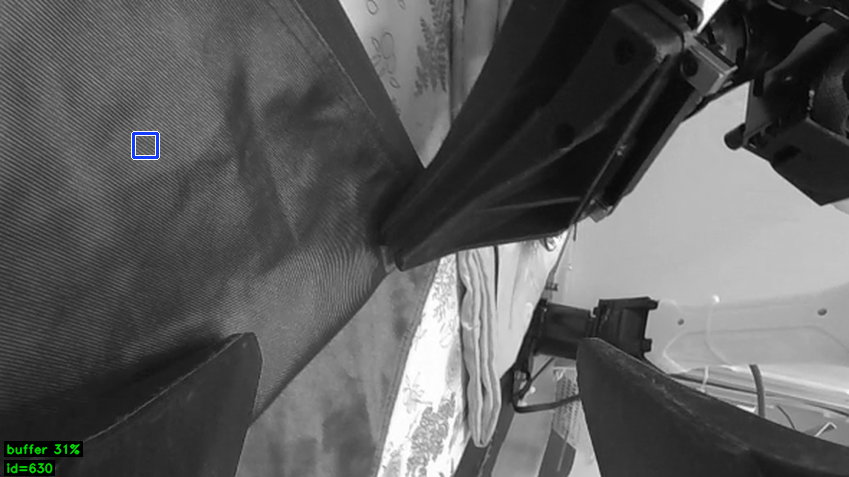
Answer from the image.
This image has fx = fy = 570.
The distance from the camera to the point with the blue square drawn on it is twelve centimetres.
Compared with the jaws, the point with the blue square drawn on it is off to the left.
